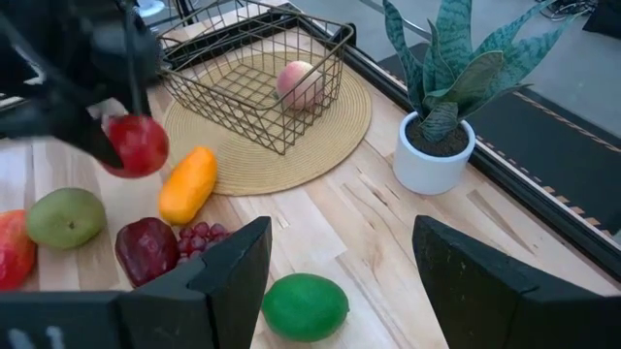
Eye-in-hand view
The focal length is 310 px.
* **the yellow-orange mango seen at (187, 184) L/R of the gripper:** left
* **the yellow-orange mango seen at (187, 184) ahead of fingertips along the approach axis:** 28.9 centimeters
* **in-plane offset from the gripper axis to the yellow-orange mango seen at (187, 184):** left by 17.7 centimeters, down by 9.9 centimeters
